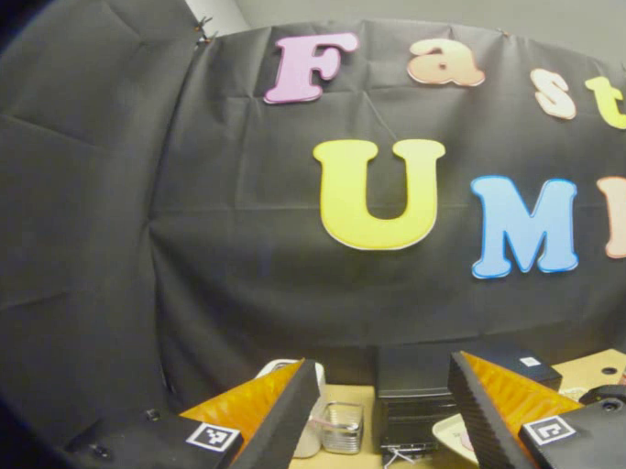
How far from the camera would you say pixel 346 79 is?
778 millimetres

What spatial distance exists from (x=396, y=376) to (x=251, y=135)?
2.583 feet

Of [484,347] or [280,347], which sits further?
[280,347]

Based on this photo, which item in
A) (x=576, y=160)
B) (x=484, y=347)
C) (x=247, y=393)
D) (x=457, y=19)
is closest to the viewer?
(x=247, y=393)

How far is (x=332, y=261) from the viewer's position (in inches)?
29.27

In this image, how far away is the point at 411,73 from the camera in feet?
2.44

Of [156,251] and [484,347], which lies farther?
[156,251]

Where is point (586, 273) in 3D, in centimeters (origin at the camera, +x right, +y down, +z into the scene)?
(80.5, 14.3, 58.7)

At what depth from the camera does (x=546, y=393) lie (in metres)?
0.07

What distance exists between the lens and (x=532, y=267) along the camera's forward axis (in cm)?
63.4

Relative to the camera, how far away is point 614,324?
53.9 cm

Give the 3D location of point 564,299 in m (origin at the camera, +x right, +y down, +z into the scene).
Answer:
(0.717, 0.226, 0.602)

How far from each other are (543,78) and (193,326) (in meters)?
1.48

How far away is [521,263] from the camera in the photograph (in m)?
0.65

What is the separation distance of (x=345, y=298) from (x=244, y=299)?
0.28m

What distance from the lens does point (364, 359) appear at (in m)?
0.73

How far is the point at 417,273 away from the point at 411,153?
0.36 meters

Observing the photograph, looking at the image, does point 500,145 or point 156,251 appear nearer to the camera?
point 500,145

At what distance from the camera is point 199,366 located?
2.667 ft

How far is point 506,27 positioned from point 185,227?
8.739 ft

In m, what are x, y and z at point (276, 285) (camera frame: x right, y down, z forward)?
(-0.101, 0.153, 0.773)

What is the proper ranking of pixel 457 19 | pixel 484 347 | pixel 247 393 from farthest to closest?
pixel 457 19
pixel 484 347
pixel 247 393

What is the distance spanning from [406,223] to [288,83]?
24.04 inches
